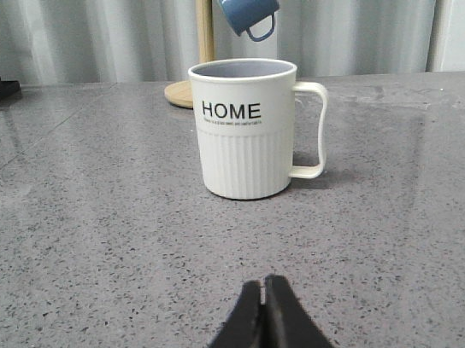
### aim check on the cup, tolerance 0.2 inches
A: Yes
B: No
B

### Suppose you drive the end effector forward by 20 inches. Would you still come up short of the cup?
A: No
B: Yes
A

